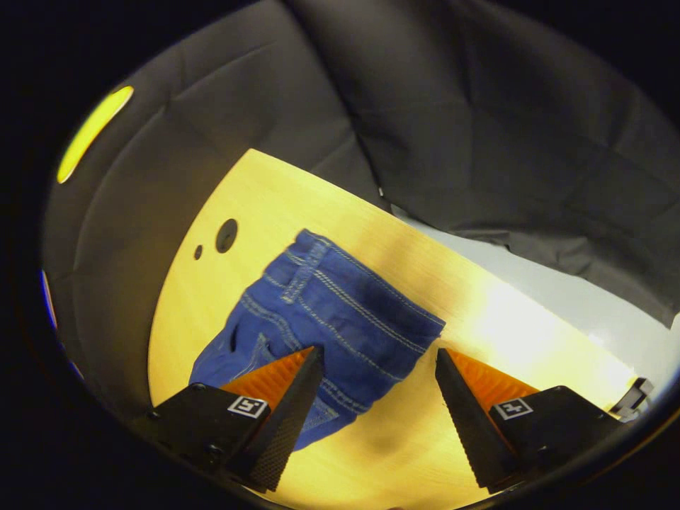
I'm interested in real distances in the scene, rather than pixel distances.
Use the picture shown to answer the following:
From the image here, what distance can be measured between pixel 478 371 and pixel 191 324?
0.928 ft

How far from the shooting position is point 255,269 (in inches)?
7.38

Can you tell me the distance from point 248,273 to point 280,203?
76 millimetres

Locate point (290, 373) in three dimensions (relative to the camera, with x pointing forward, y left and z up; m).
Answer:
(0.098, 0.027, -0.067)

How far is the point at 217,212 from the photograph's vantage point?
24.8 cm

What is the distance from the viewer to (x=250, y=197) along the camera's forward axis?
8.77 inches

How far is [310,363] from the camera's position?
0.367 feet

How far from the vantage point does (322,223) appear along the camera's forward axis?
172 mm

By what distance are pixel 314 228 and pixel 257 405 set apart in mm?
142

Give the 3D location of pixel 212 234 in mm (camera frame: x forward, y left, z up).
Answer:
(238, 153, 27)

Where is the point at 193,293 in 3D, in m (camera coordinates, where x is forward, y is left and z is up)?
(0.226, 0.177, -0.049)

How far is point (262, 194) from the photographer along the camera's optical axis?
21.5cm

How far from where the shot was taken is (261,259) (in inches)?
7.38

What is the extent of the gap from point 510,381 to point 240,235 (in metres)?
0.24

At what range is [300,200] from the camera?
0.19 m

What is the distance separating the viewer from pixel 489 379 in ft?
0.24
